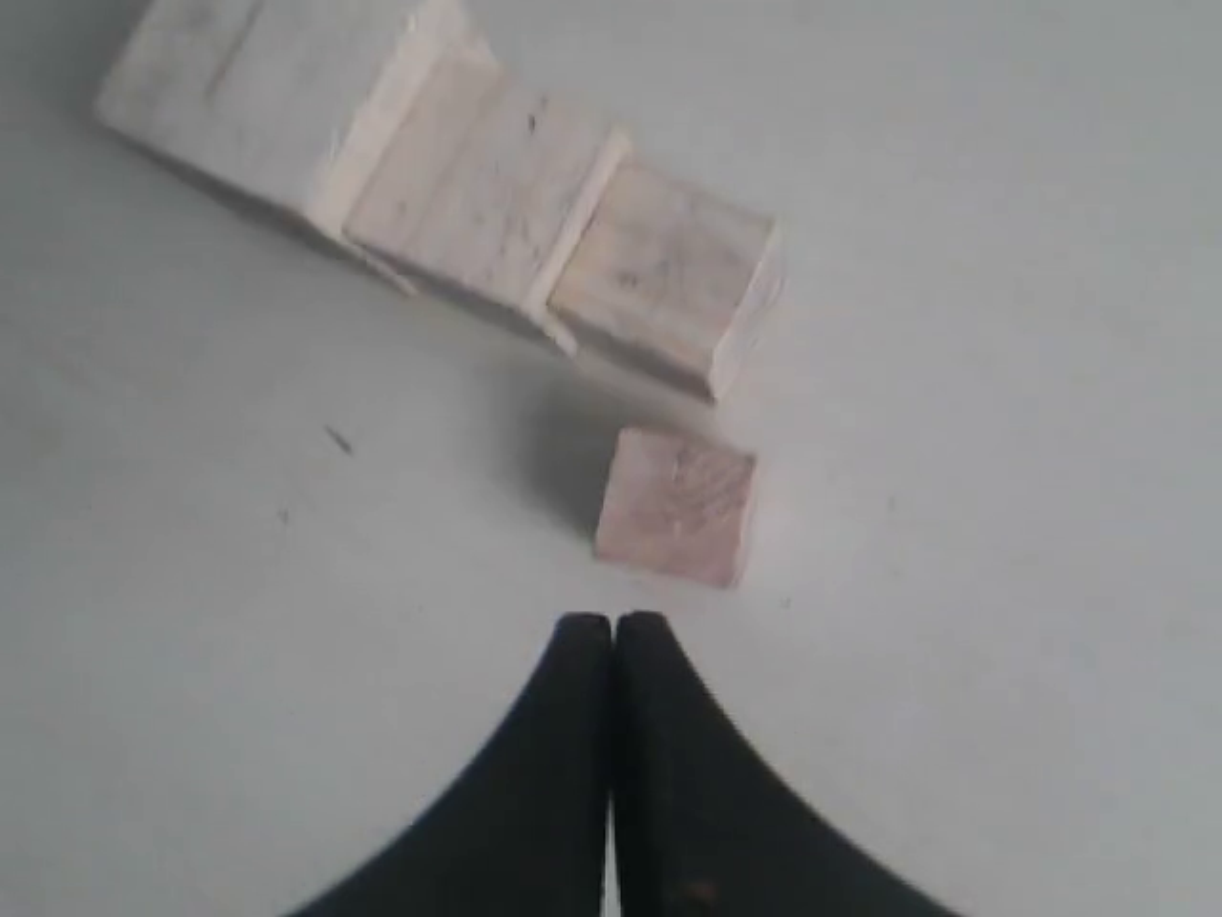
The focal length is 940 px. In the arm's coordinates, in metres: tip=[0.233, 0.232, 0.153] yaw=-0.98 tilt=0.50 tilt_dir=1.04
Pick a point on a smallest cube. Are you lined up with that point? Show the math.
Smallest cube: pixel (676, 505)
Going straight down, the gripper lands at: (716, 597)
Offset right in the picture ≈ -0.011 m
Offset up in the picture ≈ 0.023 m
Picture right, in the arm's axes = (cos(yaw), sin(yaw)) = (cos(-0.98), sin(-0.98)) = (0.557, -0.830)
Picture up, in the arm's axes = (-sin(yaw), cos(yaw)) = (0.830, 0.557)
Move = offset right · picture right + offset up · picture up = -0.011 · (0.557, -0.830) + 0.023 · (0.830, 0.557) = (0.013, 0.022) m
Goal = tip + move = (0.233, 0.232) + (0.013, 0.022) = (0.246, 0.254) m
Distance to move = √(0.013² + 0.022²) = 0.026 m
Lined up (within 0.02 m)? 0.026 ≥ 0.02, so no
